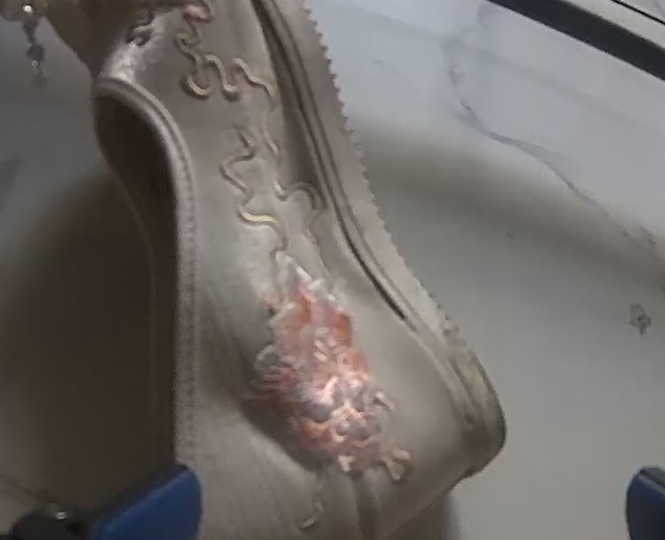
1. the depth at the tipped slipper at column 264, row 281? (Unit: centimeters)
17.0
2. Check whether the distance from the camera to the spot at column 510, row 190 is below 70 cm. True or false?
true
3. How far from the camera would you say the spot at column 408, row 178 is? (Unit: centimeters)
27.6
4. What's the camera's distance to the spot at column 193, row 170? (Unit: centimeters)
17.0
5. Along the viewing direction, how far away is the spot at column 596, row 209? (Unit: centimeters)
29.2
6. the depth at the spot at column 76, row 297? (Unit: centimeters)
22.6
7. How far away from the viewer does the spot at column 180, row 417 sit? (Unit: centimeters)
15.5
